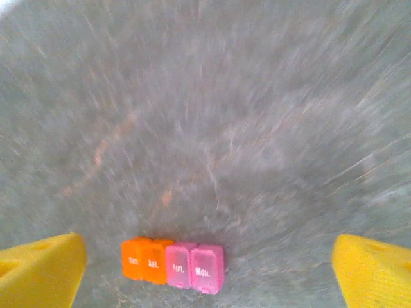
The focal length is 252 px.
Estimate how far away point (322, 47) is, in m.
0.211
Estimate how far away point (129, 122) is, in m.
0.299
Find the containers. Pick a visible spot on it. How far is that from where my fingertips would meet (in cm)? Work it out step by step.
Where the fingertips would meet: at (209, 246), depth ≈ 9.3 cm
Containers: at (173, 265), depth ≈ 25.0 cm
Forward = object depth − fingertip depth = 25.0 − 9.3 = 15.7 cm
Right of the fingertips ≈ -3.5 cm
Down from the fingertips ≈ 7.8 cm
Distance = √(forward² + right² + down²) = √(15.7² + (-3.5)² + 7.8²) = 17.9 cm
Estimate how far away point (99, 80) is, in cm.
31.9
